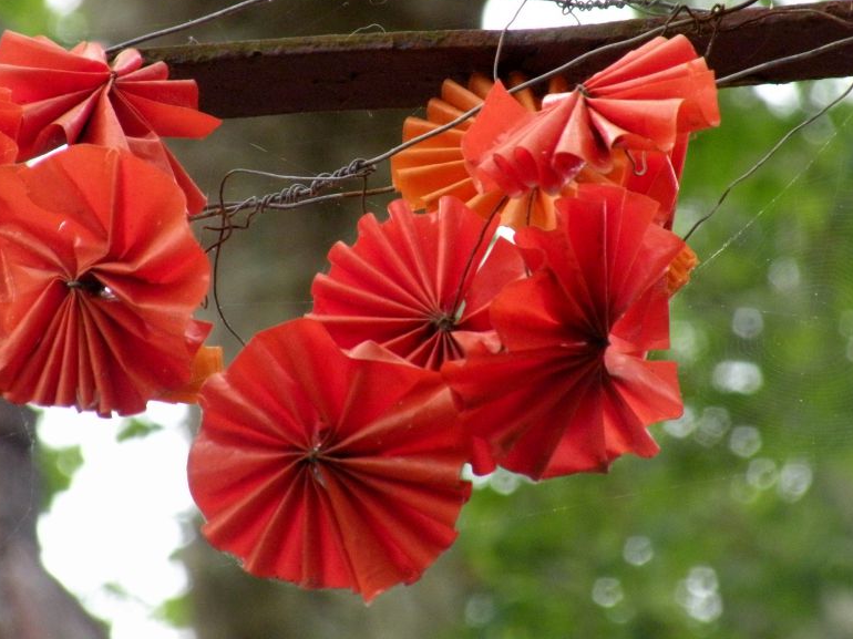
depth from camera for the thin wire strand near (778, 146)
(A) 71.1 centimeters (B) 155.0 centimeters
(A)
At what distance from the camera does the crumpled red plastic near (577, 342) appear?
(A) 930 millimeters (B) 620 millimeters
(B)
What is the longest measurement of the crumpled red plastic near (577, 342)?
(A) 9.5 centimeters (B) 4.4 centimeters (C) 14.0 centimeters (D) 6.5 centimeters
(A)
